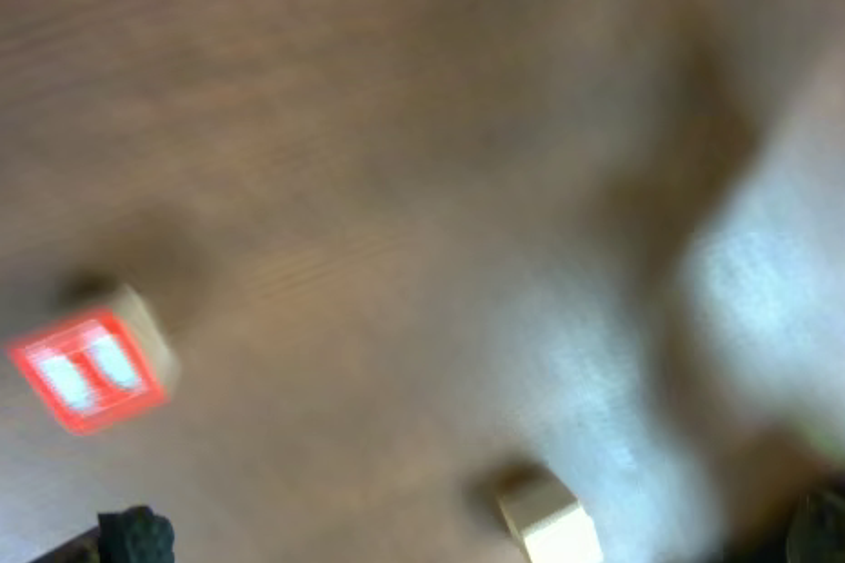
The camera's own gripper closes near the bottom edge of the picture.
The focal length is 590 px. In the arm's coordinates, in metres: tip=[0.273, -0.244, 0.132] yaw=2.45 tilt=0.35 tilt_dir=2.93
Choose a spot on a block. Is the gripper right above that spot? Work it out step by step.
Block: at (547, 520)
Going straight down, the gripper lands at: (344, 310)
Gap right in the image ≈ 0.081 m
Gap up in the image ≈ -0.095 m
Image right, in the arm's axes = (cos(yaw), sin(yaw)) = (cos(2.45), sin(2.45)) = (-0.770, 0.638)
Image up, in the arm's axes = (-sin(yaw), cos(yaw)) = (-0.638, -0.770)
Move = gap right × image right + gap up × image up = 0.081 × (-0.770, 0.638) + (-0.095) × (-0.638, -0.770) = (-0.002, 0.125) m
New position = tip + move = (0.273, -0.244) + (-0.002, 0.125) = (0.271, -0.119) m
Length of the move = √((-0.002)² + 0.125²) = 0.125 m
Lined up (within 0.02 m)? 0.125 ≥ 0.02, so no
